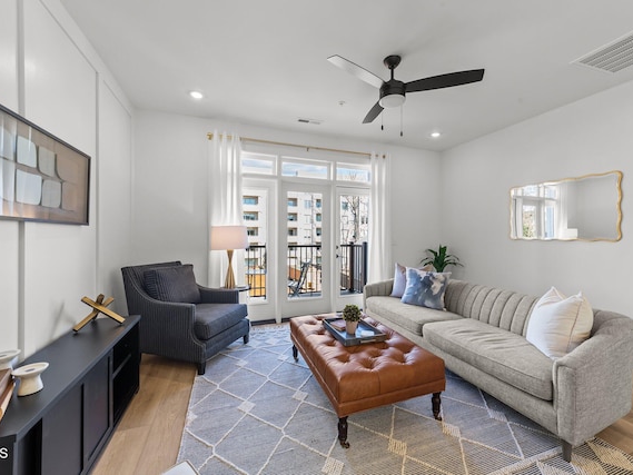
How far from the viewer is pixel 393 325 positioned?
320 centimetres

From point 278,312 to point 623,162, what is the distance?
14.1ft

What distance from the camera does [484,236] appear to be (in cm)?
435

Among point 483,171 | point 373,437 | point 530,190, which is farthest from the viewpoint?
point 483,171

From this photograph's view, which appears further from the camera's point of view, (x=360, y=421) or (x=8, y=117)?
(x=360, y=421)

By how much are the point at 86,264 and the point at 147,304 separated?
599mm

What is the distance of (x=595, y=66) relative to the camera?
2508 millimetres

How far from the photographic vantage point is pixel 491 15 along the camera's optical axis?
6.52 ft

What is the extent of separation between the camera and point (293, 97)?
3295 millimetres

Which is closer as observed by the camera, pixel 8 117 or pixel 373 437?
pixel 8 117

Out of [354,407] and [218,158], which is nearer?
[354,407]

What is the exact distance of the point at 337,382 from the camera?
67.0 inches

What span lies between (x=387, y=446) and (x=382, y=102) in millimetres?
2526

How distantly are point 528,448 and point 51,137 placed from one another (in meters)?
3.43

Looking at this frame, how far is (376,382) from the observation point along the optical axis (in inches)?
68.7

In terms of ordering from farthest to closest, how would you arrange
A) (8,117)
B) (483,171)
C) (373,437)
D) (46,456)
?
(483,171) → (373,437) → (8,117) → (46,456)

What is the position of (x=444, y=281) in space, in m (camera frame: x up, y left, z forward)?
(-0.51, -1.47, 3.27)

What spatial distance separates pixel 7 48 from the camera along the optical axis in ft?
5.09

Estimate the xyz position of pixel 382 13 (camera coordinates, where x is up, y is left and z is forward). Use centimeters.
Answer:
(156, -46, 201)

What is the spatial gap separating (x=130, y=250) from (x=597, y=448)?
4.54 m

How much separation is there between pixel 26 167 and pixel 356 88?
271cm

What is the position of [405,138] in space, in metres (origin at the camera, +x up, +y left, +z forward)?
(1.57, -1.42, 4.57)

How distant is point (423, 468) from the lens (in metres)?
1.56
